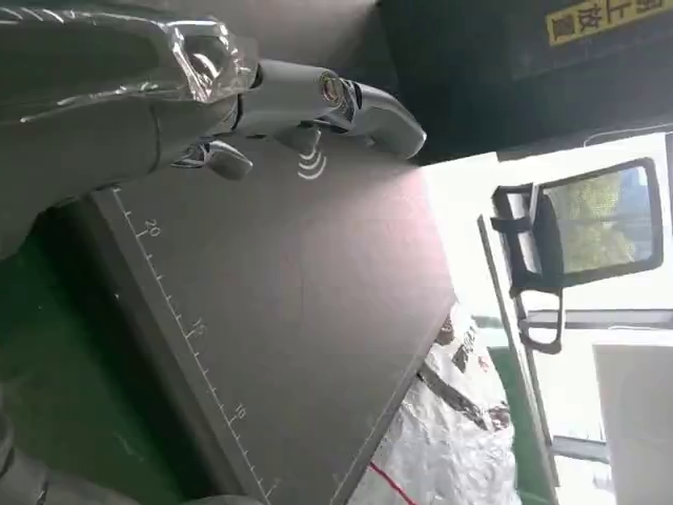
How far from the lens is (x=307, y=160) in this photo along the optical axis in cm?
29.0

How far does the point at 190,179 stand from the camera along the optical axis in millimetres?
210

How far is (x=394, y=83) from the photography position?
39.6cm

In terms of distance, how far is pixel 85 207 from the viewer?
165 mm

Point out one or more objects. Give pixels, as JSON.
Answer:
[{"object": "parcel", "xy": [449, 443]}, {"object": "plate", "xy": [301, 306]}]

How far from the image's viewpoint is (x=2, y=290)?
0.521ft

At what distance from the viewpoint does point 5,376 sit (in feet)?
0.521

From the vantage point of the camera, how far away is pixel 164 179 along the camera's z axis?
0.197 m
